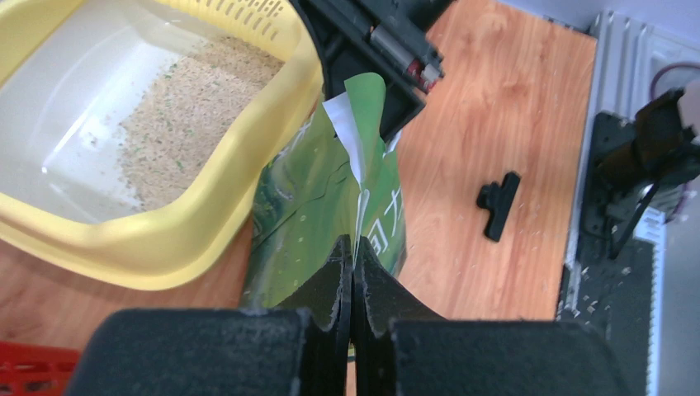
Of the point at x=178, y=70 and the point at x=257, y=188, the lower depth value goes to the point at x=257, y=188.
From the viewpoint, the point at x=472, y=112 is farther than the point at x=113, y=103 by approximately 6.9 centimeters.
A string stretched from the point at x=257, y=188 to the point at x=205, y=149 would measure 13.8 centimeters.
